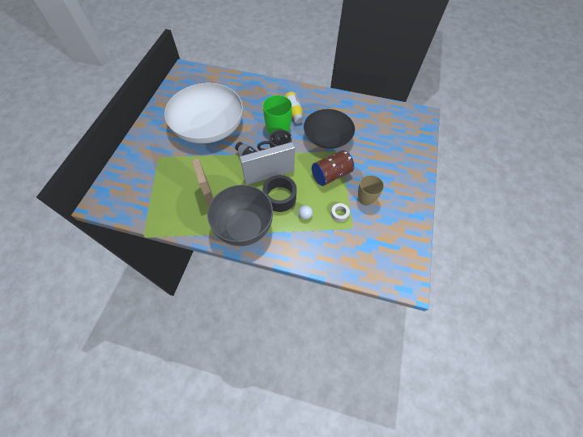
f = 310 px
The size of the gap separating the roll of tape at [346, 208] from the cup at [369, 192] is 1.7 inches.
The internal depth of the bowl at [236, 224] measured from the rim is 3.1 inches.
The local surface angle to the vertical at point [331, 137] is 90°.
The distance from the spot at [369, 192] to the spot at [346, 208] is 3.9 inches.
